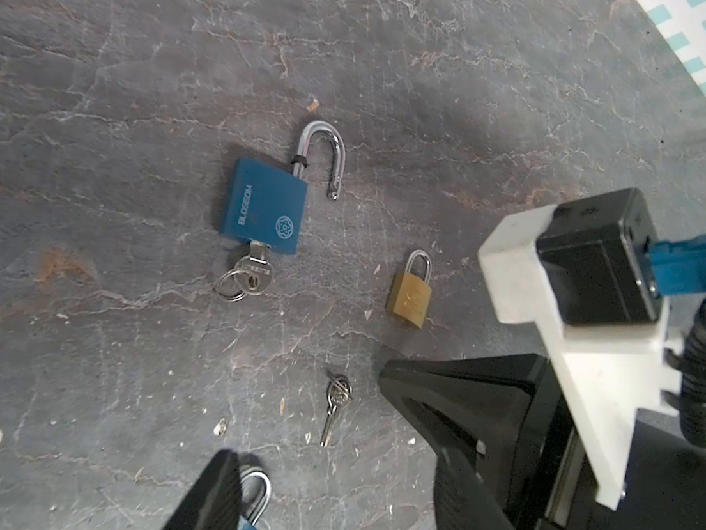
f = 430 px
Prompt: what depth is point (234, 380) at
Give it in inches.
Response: 7.8 inches.

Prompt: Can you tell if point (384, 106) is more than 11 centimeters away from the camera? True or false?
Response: True.

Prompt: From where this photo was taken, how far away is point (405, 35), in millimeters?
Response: 273 millimeters.

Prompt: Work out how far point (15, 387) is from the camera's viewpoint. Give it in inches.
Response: 5.9 inches.

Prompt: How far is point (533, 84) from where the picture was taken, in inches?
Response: 14.1 inches.

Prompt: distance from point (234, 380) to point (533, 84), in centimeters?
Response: 32.4 centimeters.

